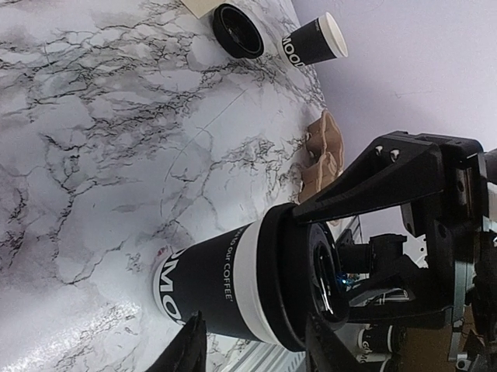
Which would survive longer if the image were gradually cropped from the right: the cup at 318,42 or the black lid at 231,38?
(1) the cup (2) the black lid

2

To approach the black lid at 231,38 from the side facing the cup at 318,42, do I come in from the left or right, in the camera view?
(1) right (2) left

1

